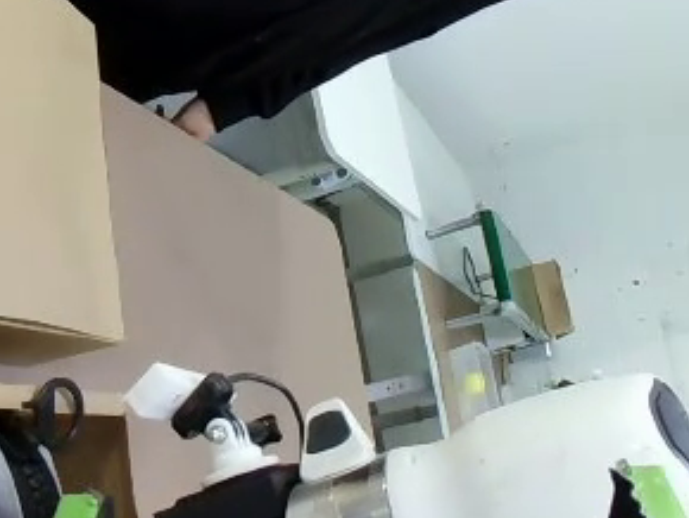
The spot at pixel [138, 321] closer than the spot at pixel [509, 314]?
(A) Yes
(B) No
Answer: (A) Yes
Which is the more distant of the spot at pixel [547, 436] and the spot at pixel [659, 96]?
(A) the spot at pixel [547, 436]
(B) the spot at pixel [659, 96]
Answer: (B) the spot at pixel [659, 96]
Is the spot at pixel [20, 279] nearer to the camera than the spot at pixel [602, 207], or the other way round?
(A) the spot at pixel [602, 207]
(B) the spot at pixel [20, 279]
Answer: (B) the spot at pixel [20, 279]
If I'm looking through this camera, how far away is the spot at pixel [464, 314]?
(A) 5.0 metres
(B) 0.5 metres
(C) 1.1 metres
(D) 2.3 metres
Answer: (D) 2.3 metres
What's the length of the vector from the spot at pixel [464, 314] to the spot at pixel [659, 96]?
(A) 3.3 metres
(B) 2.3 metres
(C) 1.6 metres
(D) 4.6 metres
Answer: (C) 1.6 metres
